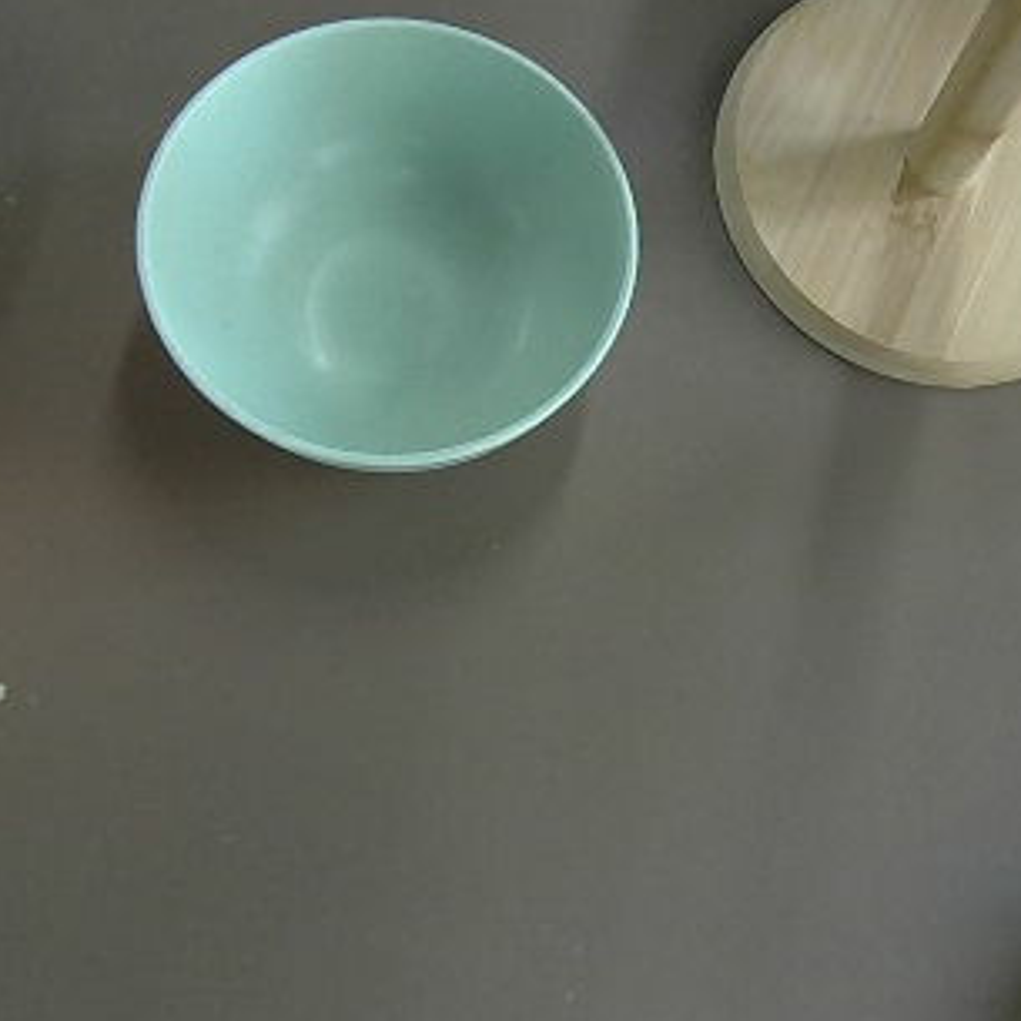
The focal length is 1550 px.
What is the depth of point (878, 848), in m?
0.45
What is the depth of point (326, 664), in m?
0.44
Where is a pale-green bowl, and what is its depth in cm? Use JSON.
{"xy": [393, 246], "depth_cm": 47.2}
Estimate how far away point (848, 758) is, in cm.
45.6
